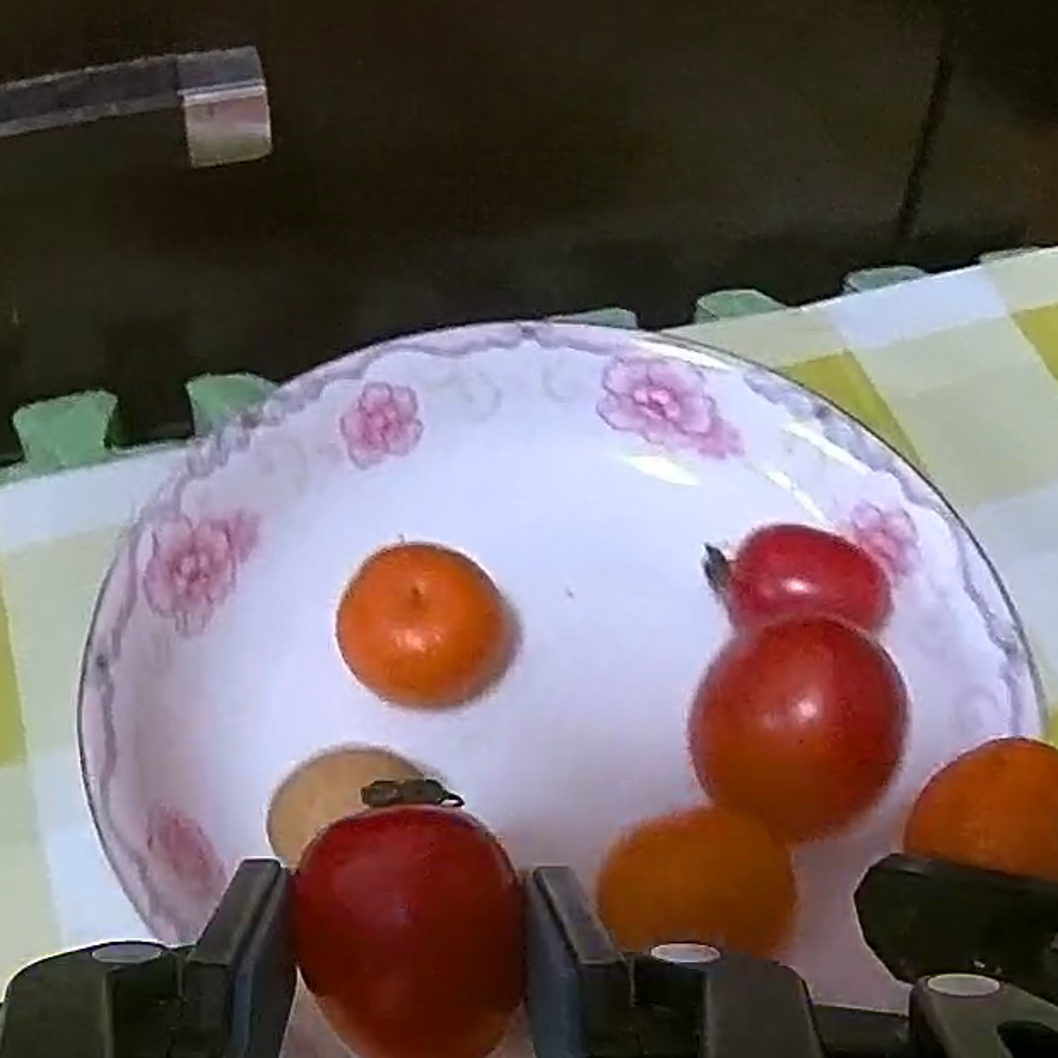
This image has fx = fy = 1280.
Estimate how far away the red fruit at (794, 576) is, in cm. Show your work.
Real span ≈ 3.8 cm
Edges: (707, 574), (887, 579)
Apparent span = √((887 - 707)² + (579 - 574)²) = 180 px
Distance from the camera = focal length × real span / apparent span = 1280 × 3.8 / 180 = 27.0 cm
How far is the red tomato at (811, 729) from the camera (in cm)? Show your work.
Real span ≈ 3.9 cm
Edges: (705, 672), (892, 772)
Apparent span = √((892 - 705)² + (772 - 672)²) = 212 px
Distance from the camera = focal length × real span / apparent span = 1280 × 3.9 / 212 = 23.5 cm
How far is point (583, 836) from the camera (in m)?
0.24
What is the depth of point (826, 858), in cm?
23.5
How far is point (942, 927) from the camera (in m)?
0.15
